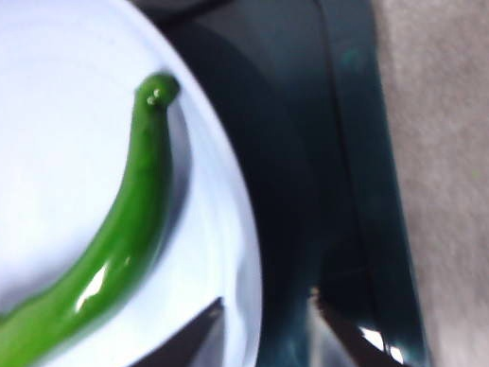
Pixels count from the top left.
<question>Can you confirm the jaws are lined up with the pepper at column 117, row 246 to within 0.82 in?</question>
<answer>No.</answer>
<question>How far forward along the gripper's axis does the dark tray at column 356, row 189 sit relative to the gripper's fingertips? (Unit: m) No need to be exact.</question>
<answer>Roughly 0.01 m.</answer>
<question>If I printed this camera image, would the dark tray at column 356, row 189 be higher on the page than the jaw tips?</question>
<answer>Yes.</answer>
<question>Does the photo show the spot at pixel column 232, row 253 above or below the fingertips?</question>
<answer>The spot at pixel column 232, row 253 appears above the fingertips in the photo.</answer>
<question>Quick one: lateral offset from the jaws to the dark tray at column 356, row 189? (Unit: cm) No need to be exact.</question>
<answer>About 3 cm right, I think.</answer>
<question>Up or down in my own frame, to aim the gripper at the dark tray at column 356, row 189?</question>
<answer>It's up.</answer>
